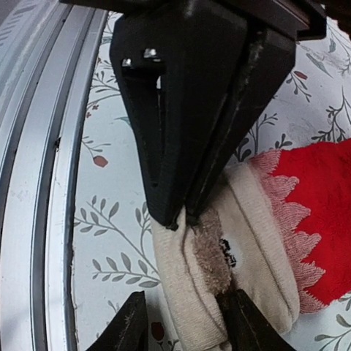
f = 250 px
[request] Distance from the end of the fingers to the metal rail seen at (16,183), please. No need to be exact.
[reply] 4 inches
